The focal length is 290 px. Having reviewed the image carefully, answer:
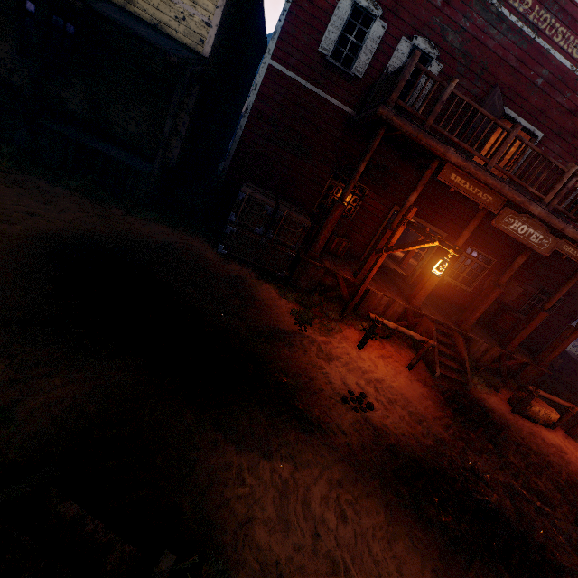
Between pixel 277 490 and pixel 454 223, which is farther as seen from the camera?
pixel 454 223

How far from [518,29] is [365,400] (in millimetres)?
11210

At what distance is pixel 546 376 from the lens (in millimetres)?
13594

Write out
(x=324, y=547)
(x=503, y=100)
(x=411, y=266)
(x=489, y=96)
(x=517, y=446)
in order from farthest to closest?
1. (x=411, y=266)
2. (x=503, y=100)
3. (x=489, y=96)
4. (x=517, y=446)
5. (x=324, y=547)

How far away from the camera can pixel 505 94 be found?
896cm

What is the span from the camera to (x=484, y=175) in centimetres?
686

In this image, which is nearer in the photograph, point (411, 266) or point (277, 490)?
point (277, 490)

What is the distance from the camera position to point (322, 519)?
3145mm

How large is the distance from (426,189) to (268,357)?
8588 millimetres

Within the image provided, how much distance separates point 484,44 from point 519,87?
1741mm

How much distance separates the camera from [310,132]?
9.21 metres

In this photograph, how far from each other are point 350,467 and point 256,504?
1.54 m

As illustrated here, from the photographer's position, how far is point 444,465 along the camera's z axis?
192 inches

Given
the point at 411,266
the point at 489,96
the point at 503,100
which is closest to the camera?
the point at 489,96

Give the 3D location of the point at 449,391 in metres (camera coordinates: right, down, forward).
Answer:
(4.10, 2.62, 7.40)

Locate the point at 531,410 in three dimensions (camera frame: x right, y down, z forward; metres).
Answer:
(6.71, 3.36, 8.00)

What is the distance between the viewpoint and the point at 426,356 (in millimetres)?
8180

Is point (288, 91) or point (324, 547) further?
point (288, 91)

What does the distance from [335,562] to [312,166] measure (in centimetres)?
963

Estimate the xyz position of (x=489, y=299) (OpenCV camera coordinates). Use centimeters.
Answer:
(618, 32, 892)

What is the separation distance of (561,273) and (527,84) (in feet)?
24.1

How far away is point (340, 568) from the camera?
2.80 metres

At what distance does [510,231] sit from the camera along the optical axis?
7496 mm
